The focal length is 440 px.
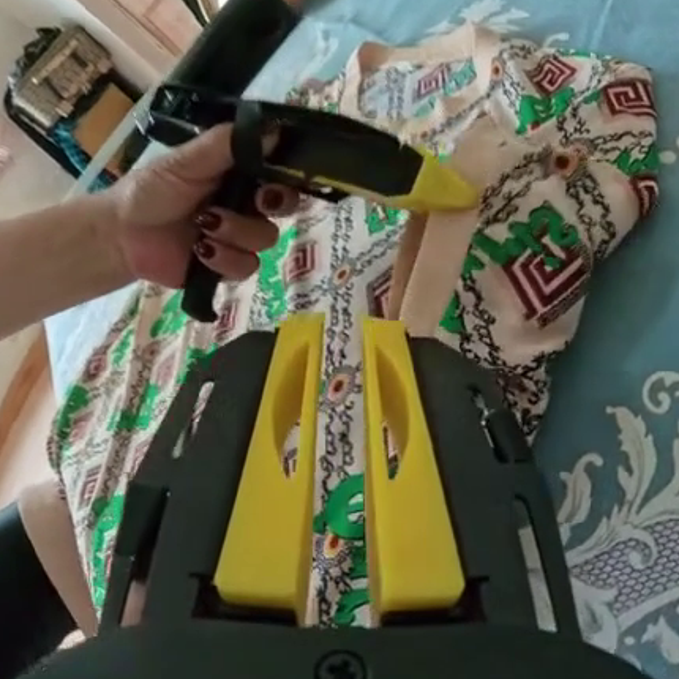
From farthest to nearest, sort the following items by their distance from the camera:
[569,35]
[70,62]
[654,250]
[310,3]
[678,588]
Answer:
1. [70,62]
2. [310,3]
3. [569,35]
4. [654,250]
5. [678,588]

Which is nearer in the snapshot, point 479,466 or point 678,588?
point 479,466

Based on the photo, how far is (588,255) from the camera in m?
0.168

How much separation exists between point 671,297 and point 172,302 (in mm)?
446

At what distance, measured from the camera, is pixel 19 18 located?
79.88 inches

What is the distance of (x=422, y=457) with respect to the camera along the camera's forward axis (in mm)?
80

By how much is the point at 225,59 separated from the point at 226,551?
0.796 feet

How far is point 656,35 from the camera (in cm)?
21.9

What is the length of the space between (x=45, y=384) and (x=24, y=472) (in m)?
0.690

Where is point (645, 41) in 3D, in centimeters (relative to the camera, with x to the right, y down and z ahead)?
(21.6, -20.9, 22.4)

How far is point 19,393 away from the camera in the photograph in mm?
2938

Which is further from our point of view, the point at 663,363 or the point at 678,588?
the point at 663,363

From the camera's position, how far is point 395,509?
7.1 cm

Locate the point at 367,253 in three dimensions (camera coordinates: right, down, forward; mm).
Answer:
(19, -59, 297)

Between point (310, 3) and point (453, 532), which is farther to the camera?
point (310, 3)

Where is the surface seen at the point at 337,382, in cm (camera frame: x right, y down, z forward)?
(-0.1, 2.5, 25.5)

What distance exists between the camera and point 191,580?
0.195ft

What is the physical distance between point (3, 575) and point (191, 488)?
19.80 inches

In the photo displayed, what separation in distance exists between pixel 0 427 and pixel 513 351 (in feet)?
12.993

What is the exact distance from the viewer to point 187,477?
0.074 m

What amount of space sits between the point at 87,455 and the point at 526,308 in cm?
43.5

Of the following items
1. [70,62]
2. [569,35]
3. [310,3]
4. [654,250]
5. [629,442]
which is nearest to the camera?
[629,442]

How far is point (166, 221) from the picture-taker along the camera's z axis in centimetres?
21.6
